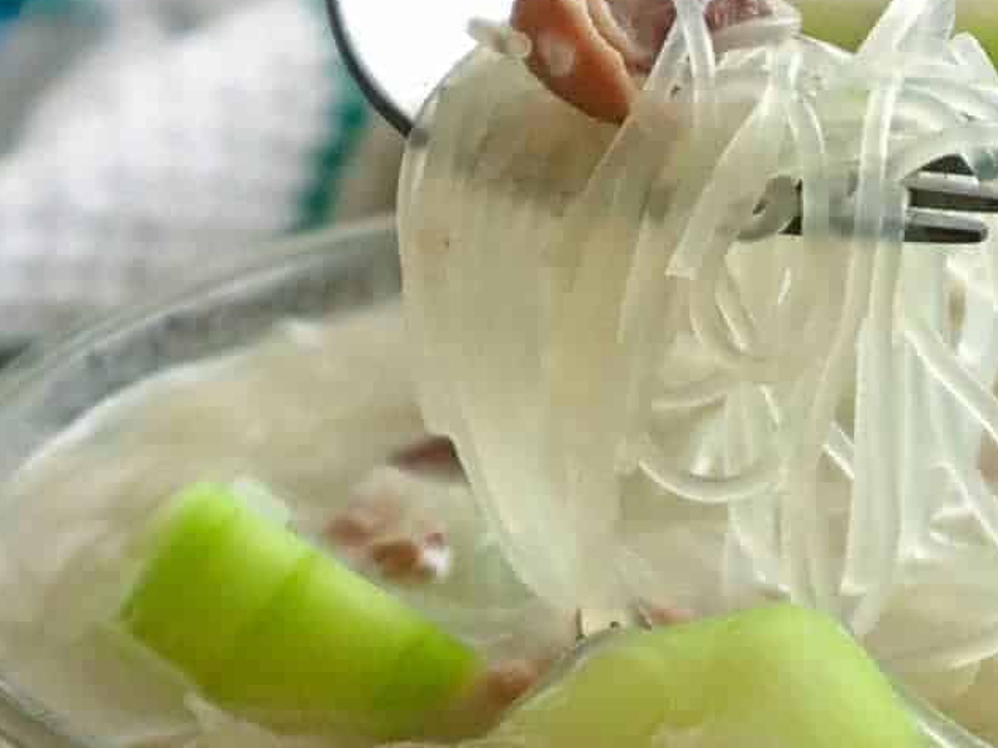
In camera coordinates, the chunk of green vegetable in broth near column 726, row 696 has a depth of 35.9 cm.
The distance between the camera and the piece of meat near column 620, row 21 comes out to 39.0 cm.
